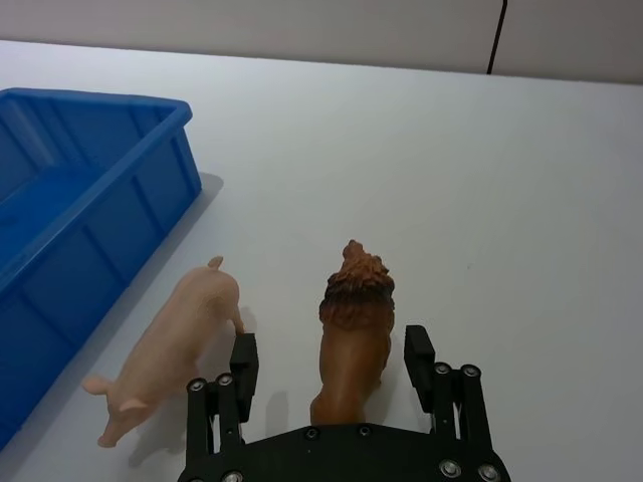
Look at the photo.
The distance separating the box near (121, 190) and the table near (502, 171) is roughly 11.0 inches.
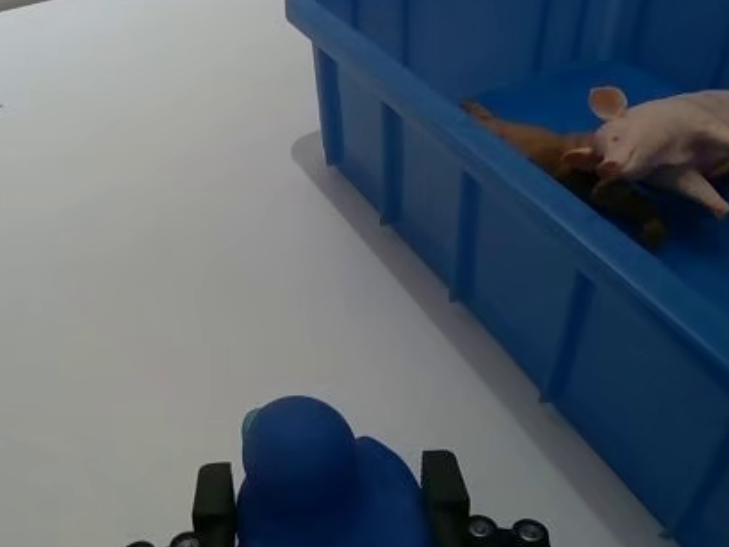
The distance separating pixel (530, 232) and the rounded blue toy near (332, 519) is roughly 3.3 inches.
